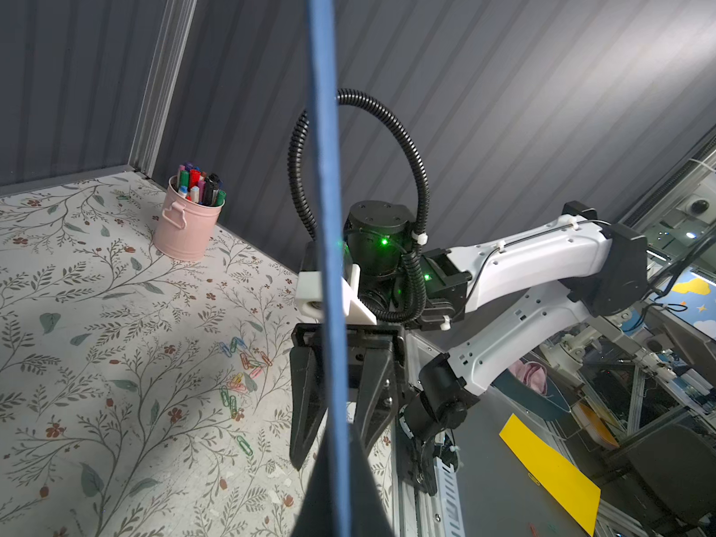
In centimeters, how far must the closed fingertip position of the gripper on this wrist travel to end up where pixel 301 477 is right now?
35.5

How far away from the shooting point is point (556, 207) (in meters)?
0.691

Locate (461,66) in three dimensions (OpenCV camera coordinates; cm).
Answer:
(19.7, -36.7, 59.8)

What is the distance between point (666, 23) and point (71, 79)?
101.8 cm

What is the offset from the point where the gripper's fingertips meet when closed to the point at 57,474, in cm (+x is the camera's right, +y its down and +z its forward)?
(-26.5, 12.3, 15.8)

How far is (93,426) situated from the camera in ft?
0.962

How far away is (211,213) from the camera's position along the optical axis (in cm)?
51.4

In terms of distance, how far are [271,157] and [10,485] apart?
62.0cm

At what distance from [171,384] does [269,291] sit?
0.272 metres

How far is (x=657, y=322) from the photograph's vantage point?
74.4cm

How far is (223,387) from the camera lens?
406 mm

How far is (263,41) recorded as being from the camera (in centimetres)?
60.0

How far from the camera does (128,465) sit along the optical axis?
28.8 cm

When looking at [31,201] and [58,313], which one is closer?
[58,313]

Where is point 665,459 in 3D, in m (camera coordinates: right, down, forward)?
(1.969, 1.149, 2.075)

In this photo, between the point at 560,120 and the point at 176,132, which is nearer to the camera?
the point at 560,120

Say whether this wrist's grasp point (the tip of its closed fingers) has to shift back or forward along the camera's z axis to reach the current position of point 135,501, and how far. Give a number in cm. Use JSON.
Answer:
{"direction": "forward", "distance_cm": 17.7}

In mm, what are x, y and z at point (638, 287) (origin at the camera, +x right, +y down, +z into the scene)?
(361, 22, 415)

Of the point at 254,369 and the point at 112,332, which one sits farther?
the point at 254,369

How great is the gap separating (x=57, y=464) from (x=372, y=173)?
643mm

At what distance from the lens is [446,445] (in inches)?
22.92

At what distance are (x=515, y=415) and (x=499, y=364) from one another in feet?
1.526

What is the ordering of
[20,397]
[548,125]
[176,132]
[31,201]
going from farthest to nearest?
[176,132]
[548,125]
[31,201]
[20,397]

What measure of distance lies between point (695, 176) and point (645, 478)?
2.502 meters

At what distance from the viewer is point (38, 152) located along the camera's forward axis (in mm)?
478

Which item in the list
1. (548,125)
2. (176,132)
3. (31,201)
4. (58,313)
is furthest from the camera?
(176,132)

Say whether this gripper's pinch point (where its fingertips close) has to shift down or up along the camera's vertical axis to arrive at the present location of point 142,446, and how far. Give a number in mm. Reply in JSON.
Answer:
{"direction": "down", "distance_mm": 127}
